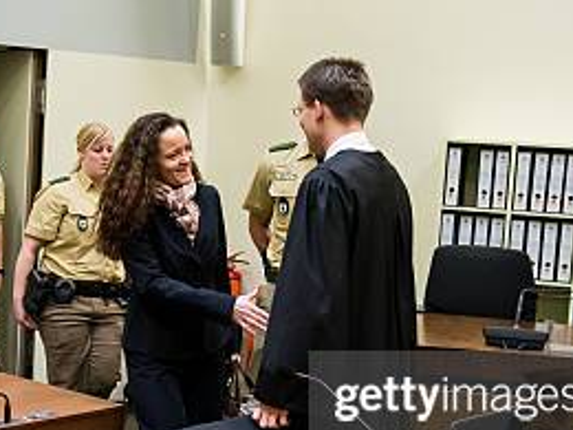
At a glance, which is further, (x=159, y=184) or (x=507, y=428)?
(x=159, y=184)

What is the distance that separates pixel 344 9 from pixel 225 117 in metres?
1.11

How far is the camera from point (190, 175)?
12.7 feet

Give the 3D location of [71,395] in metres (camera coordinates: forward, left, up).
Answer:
(3.85, 0.73, -0.62)

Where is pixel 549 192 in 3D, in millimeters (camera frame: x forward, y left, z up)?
(6825, -1516, 123)

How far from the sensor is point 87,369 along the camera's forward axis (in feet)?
16.6

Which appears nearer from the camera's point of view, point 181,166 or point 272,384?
point 272,384

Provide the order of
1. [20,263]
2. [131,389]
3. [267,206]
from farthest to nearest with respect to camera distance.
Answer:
[267,206] > [20,263] > [131,389]

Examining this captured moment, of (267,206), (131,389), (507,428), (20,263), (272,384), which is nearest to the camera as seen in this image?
(507,428)

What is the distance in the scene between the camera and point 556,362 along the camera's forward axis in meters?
4.39

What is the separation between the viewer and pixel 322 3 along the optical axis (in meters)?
7.70

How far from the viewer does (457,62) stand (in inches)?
289

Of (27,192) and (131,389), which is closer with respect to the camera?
(131,389)

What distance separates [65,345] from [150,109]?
112 inches

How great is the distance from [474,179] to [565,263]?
0.76 metres

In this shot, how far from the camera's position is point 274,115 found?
7866 millimetres

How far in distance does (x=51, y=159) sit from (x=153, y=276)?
343cm

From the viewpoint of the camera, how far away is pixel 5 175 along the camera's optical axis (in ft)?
23.2

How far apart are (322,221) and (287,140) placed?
191 inches

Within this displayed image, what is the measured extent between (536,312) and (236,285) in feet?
6.62

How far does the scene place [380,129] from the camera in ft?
24.7

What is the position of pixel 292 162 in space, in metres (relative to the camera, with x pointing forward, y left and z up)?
(6.69, -0.03, 0.30)

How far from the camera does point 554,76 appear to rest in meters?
7.10
